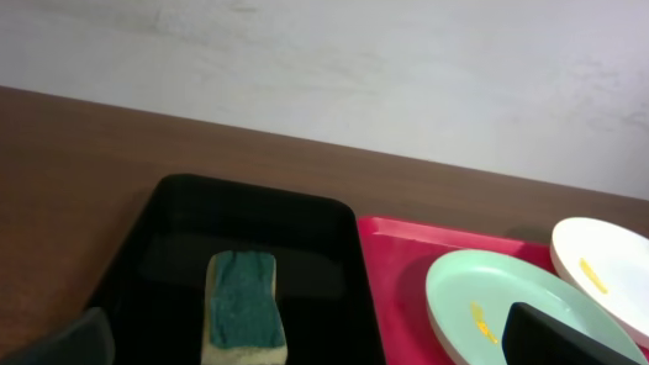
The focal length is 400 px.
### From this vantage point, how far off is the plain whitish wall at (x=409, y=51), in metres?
Around 0.58 m.

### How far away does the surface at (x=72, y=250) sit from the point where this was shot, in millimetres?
Depth: 317 mm.

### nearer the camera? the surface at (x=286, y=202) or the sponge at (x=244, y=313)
Looks like the sponge at (x=244, y=313).

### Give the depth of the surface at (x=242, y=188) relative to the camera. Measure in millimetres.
I'd say 383 mm.

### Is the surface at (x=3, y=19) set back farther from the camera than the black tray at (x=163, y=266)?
yes

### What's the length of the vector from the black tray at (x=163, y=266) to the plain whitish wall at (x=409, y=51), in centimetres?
Somewhere around 45 cm.

